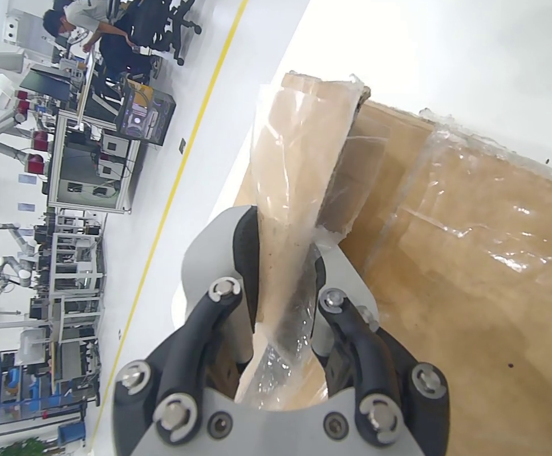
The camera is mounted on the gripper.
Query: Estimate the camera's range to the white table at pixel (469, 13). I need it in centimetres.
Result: 24.8 centimetres
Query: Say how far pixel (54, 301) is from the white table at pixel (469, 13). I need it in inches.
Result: 224.9 inches
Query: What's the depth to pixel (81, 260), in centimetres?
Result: 453.7 centimetres
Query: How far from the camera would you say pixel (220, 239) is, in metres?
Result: 0.114 metres
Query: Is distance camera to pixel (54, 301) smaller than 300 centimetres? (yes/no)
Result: no
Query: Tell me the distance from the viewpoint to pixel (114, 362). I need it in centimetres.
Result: 352.8 centimetres
